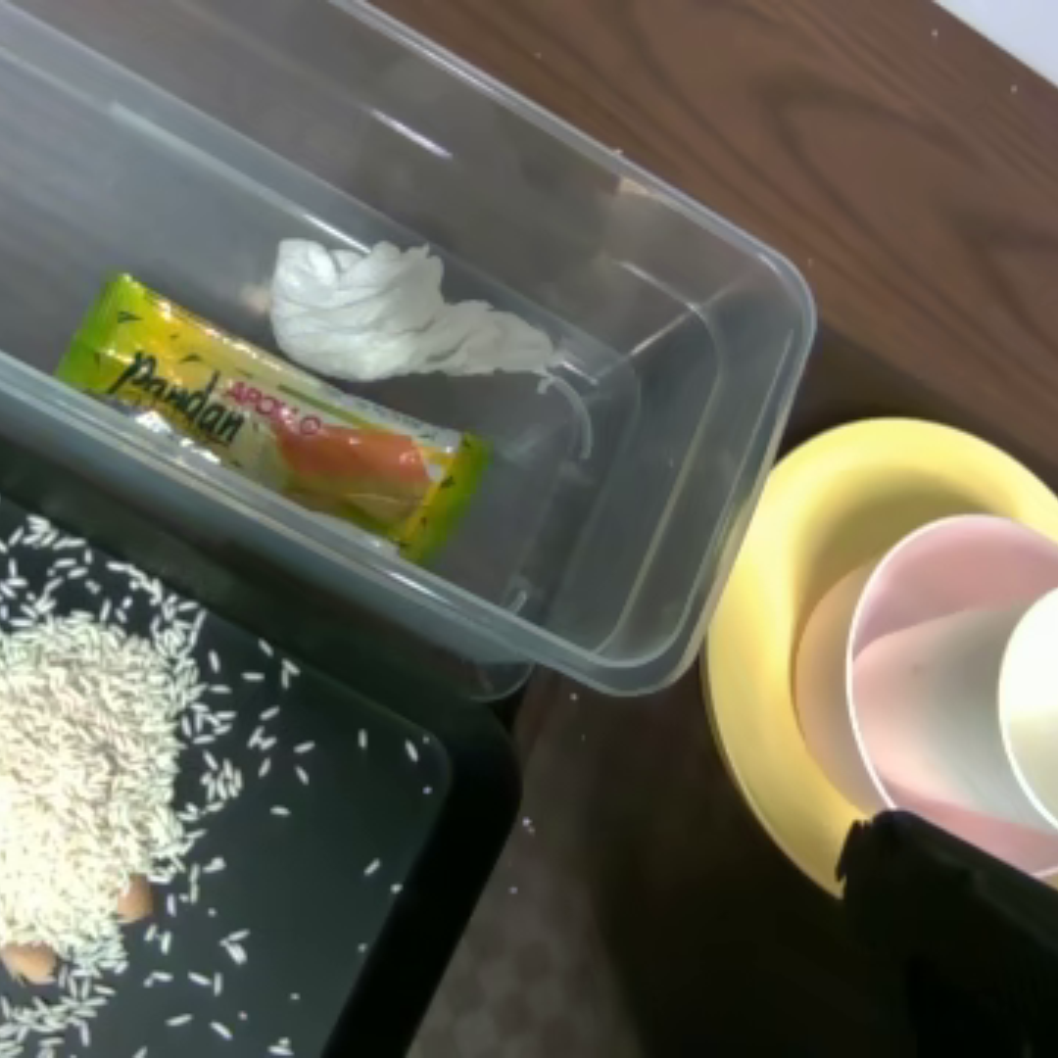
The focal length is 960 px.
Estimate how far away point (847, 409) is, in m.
0.379
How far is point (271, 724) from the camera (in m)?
0.305
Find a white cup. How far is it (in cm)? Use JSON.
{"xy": [1035, 700], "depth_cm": 27.4}
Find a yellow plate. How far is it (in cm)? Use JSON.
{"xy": [880, 474], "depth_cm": 36.7}
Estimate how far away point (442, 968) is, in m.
0.291
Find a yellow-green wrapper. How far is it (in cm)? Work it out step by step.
Location: (377, 468)
Edge pixels: (89, 321), (462, 508)
Apparent span = sqrt((462 - 89)^2 + (508 - 321)^2) = 417 px
True span: about 13.2 cm
Distance = focal length * true span / apparent span = 960 * 13.2 / 417 = 30.4 cm
